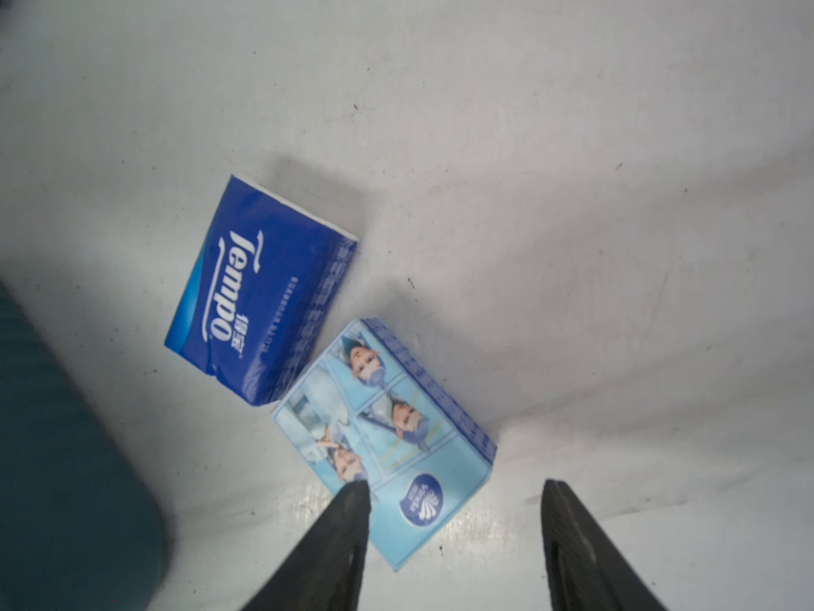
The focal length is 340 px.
When the gripper slides sideways to push the dark blue packet at (x=273, y=257), which side of the gripper trails, left or right, from the camera's view?
(1) right
(2) left
1
Would nudging the camera rightward bring the dark blue packet at (x=273, y=257) closer to the middle of the view?
(1) no
(2) yes
1
